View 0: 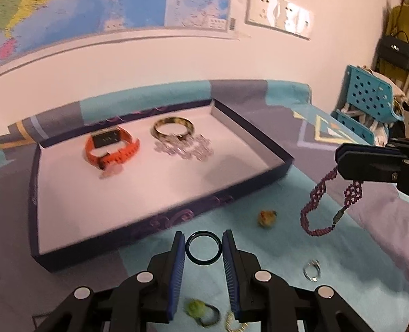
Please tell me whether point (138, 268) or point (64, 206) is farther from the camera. point (64, 206)
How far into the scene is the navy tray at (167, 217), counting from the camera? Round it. approx. 18 centimetres
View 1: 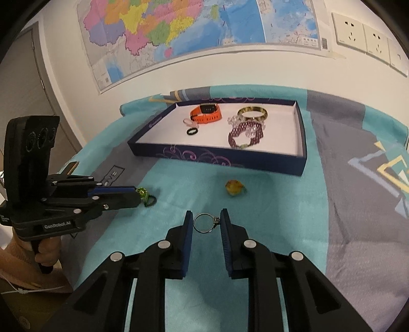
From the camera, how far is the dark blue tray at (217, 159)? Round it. approx. 21 centimetres
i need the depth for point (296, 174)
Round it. approx. 17 centimetres
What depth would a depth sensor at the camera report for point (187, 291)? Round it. approx. 11 centimetres
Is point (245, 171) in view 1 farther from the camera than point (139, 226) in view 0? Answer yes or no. yes
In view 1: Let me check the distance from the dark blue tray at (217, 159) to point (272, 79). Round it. approx. 28 centimetres
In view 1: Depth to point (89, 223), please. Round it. approx. 19 centimetres
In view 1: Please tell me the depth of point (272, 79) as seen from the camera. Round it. approx. 31 centimetres
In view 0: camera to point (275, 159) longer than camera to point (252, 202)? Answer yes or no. yes
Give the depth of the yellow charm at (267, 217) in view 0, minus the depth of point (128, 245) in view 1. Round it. 5 centimetres
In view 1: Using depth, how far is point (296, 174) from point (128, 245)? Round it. approx. 22 centimetres
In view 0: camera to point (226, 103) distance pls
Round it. approx. 45 centimetres
